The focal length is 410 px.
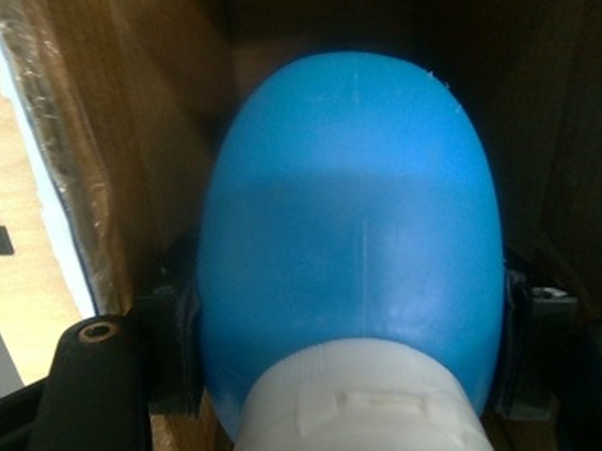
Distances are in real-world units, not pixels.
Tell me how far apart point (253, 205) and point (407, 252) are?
0.028 m

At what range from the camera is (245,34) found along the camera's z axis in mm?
201

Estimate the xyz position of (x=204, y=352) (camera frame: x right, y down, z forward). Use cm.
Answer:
(-1.9, 2.5, 7.8)

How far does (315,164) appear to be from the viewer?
0.071m

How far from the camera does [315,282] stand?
6.9 cm

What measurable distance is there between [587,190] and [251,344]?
7.9cm

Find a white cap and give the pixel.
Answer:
(362, 404)

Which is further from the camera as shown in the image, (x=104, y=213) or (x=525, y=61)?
(x=525, y=61)

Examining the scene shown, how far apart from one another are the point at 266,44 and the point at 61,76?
159mm

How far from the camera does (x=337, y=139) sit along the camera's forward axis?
7.2cm

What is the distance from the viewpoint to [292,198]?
7.1 cm

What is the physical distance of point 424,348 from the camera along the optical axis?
6.9 centimetres

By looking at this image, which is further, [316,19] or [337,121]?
[316,19]

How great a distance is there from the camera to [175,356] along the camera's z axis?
73mm

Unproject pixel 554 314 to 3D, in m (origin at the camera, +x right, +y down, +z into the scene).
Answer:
(0.045, 0.016, 0.073)

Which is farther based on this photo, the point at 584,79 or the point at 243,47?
the point at 243,47

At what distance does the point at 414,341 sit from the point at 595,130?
0.197ft

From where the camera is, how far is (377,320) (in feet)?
0.222
